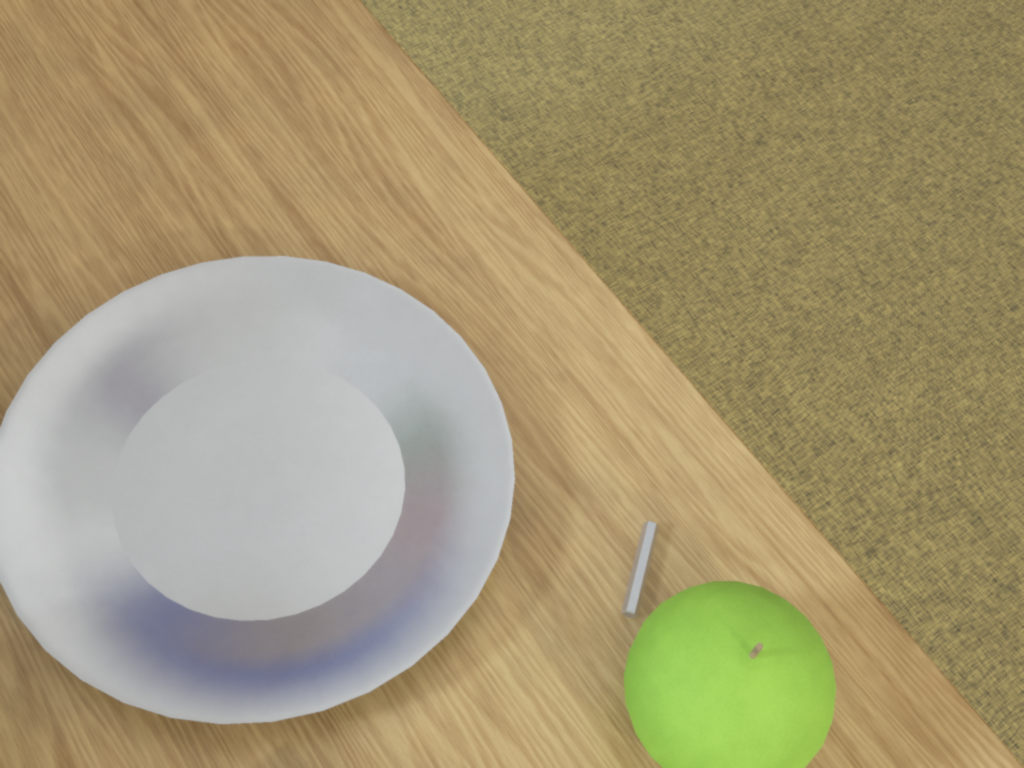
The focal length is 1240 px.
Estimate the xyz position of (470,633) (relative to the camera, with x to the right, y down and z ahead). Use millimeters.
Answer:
(-17, 103, 512)

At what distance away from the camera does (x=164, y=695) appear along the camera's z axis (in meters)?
0.47

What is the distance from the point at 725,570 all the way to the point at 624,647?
5.8 cm

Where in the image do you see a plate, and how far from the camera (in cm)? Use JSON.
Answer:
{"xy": [251, 489], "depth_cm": 53.2}

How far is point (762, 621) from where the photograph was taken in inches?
17.68

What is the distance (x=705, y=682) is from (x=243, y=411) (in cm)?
23.9

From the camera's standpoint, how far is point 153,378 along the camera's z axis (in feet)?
1.81

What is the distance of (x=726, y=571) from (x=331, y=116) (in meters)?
0.31

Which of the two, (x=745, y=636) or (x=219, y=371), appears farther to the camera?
(x=219, y=371)

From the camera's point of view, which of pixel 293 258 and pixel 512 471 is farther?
pixel 293 258

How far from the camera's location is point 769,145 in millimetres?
1509

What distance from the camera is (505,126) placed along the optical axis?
1.49 meters

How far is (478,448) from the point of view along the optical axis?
1.763ft

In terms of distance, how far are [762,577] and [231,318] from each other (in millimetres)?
265

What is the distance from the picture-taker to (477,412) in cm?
54.5

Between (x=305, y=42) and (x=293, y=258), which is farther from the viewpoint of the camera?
(x=305, y=42)

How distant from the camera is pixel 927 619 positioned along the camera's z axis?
1.21 m

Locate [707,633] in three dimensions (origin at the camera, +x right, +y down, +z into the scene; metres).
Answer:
(0.071, 0.090, 0.446)
